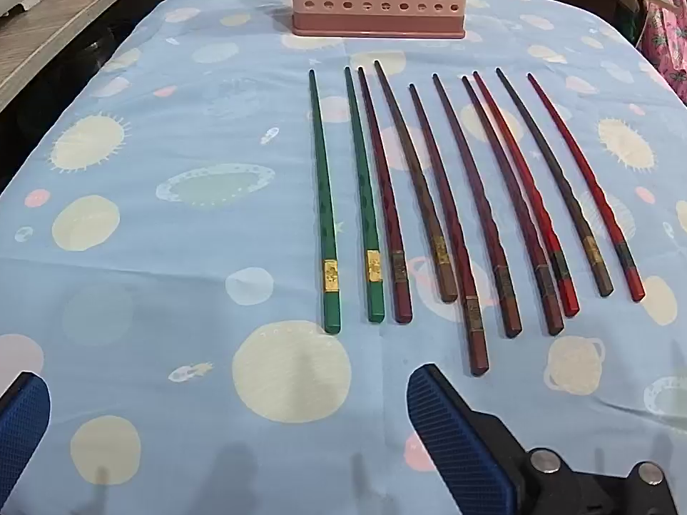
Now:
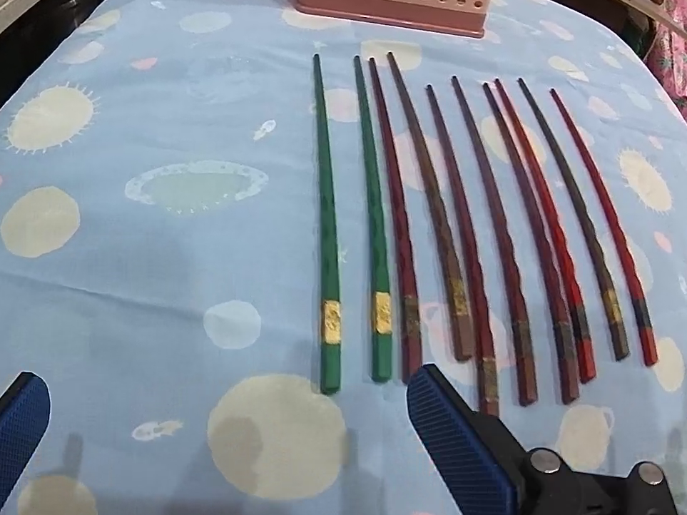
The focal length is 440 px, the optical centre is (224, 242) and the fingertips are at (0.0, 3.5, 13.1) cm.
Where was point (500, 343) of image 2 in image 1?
[482, 286]
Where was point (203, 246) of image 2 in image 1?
[223, 229]
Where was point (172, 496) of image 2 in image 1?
[204, 424]
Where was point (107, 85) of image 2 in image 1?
[134, 112]
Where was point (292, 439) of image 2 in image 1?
[303, 371]
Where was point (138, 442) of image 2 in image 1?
[175, 383]
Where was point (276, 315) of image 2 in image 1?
[285, 276]
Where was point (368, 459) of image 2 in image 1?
[370, 384]
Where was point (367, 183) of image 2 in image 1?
[357, 169]
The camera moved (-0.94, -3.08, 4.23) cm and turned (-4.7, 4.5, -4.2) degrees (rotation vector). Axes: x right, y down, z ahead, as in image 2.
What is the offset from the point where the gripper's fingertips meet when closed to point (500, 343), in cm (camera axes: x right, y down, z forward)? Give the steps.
In image 1: (482, 286)
Lens distortion: too large to triangulate
Depth by eye ≈ 16.9 cm
Right of the camera ≈ 12.7 cm
Down from the camera ≈ 4.6 cm
From the fingertips = (right, down, depth) - fingertips = (12.7, 4.6, 16.9) - (0.0, 3.5, 13.1) = (12.7, 1.1, 3.8) cm
Would the fingertips close on that exact spot? no
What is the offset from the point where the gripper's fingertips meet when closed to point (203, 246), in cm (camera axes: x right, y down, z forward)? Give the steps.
In image 1: (223, 229)
Lens distortion: small
Without the rotation = (223, 229) rotated by (4.7, -4.5, 4.2) degrees = (191, 191)
Disparity in y = 191 - 246 = -55 px
Pixels from centre = 191 - 242 = -51 px
Depth = (focal length * move down - pixels from centre * move ahead) / disparity = (440 * (-3.08) - (-51) * 4.23) / (-55) = (-1355.2 - (-215.73)) / (-55) = -1139.47 / (-55) = 20.7 cm
Right of the camera = (x - centre x) * depth / focal length = (203 - 224) * 20.7 / 440 = -1.0 cm
Down from the camera = (y - centre y) * depth / focal length = (246 - 242) * 20.7 / 440 = 0.2 cm
From the fingertips = (right, down, depth) - fingertips = (-1.0, 0.2, 20.7) - (0.0, 3.5, 13.1) = (-1.0, -3.3, 7.6) cm
Would the fingertips close on that exact spot? no
